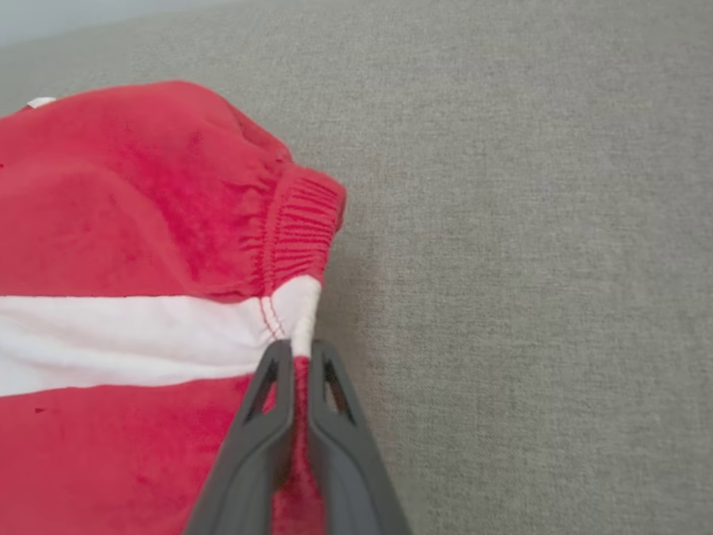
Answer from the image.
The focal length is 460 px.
> If I'm looking through this camera, how far away is the point at x=55, y=392? No need to be exact.
About 14 centimetres.
> In the actual world, the point at x=55, y=392 is how far from the point at x=415, y=311? No need to be exact.
About 13 centimetres.
> What is the distance between the camera and the point at x=84, y=114? No need to be exact.
About 16 centimetres.
